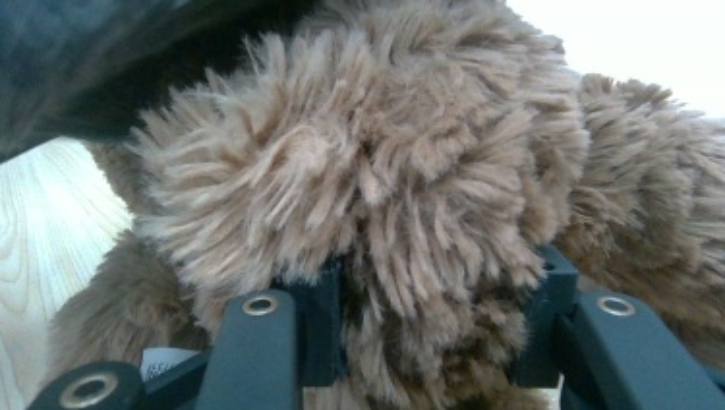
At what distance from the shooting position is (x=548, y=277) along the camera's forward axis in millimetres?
71

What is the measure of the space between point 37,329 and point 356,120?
0.776 ft

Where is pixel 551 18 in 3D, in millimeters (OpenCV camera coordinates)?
(165, -163, 362)

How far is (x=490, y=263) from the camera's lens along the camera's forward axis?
7.1 cm

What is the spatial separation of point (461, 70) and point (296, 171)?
34 millimetres

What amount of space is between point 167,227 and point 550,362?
75 millimetres

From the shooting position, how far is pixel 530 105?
77mm

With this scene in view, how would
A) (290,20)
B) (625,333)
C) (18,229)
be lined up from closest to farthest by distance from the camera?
(625,333) < (290,20) < (18,229)

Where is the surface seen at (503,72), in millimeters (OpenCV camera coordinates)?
(26, -24, 76)

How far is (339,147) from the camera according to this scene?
7.2cm

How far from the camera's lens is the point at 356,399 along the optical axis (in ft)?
0.260

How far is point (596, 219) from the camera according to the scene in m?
0.093

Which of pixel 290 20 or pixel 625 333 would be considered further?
pixel 290 20

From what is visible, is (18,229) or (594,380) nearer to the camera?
(594,380)

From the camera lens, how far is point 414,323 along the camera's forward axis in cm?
7.2

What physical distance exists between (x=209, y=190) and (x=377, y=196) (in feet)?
0.101

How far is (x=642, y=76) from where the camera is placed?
255mm

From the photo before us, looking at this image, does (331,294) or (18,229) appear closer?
(331,294)

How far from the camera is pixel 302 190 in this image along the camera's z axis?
0.072 m

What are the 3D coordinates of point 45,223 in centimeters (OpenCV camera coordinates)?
(-23.1, 1.4, 31.3)

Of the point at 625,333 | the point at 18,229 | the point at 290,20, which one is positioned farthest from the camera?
the point at 18,229
